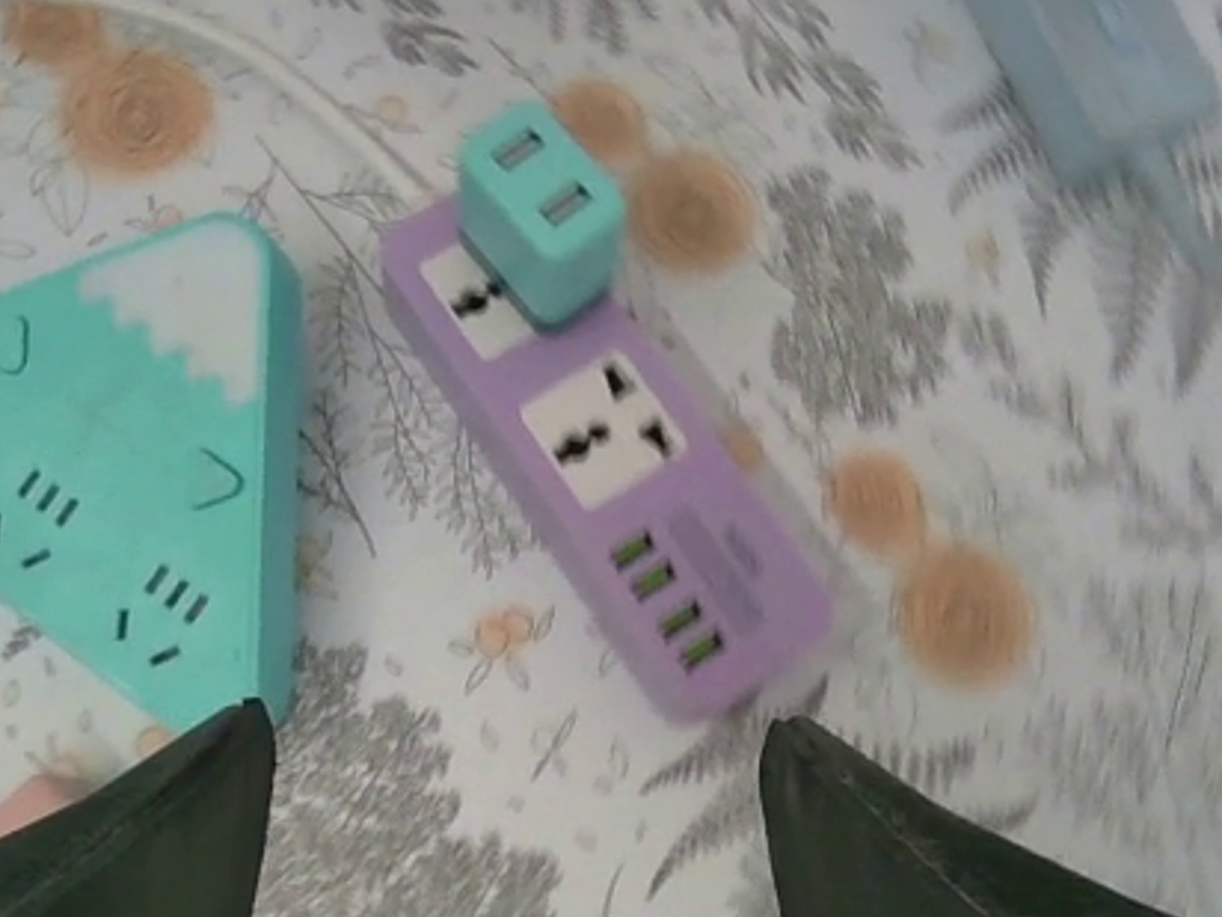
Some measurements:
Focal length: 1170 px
**Question:** If you slide a sheet of paper up over the printed photo from its bottom edge, which of the teal USB plug or the mountain-shaped teal block near (x=84, y=431) gets hidden first?
**Answer:** The mountain-shaped teal block.

**Question:** With 12 o'clock as straight ahead, which is closer to the direction of the mountain-shaped teal block near (x=84, y=431) for a viewer at the camera looking where it looks: 3 o'clock or 9 o'clock?
**Answer:** 9 o'clock.

**Question:** If the camera were centred on the teal USB plug and should pan to centre the mountain-shaped teal block near (x=84, y=431), which pan direction would be an error, left or right?
**Answer:** Right.

